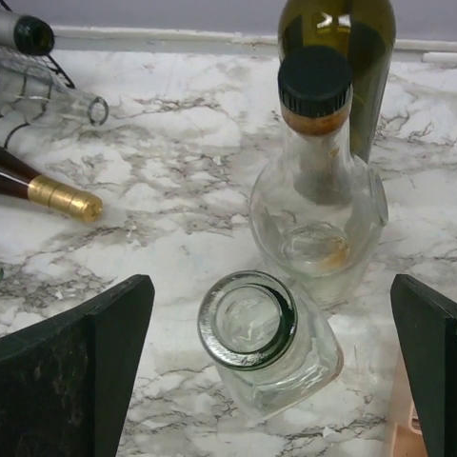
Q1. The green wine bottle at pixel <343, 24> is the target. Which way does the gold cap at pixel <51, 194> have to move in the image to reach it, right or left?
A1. right

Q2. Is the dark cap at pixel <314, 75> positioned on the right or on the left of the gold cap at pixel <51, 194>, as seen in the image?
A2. right

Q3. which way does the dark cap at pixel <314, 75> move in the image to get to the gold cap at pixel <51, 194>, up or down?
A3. down

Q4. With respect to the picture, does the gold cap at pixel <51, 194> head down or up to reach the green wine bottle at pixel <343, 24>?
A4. up

